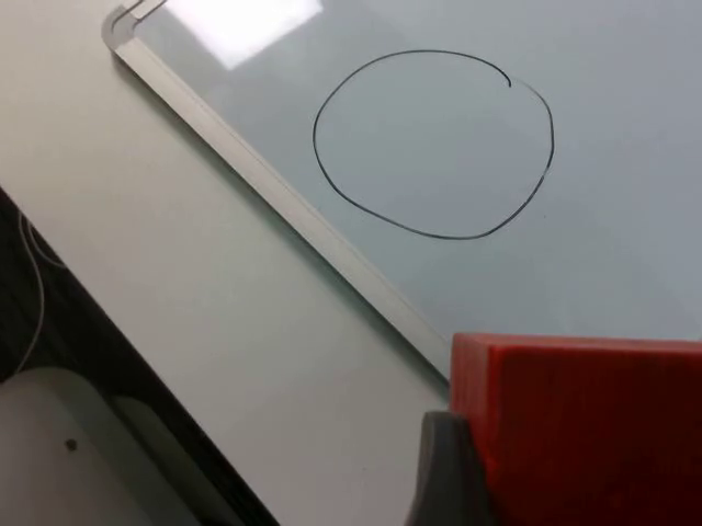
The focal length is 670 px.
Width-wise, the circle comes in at 136 millimeters.
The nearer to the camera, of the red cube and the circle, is the red cube.
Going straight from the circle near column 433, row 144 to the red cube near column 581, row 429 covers 301 millimeters.
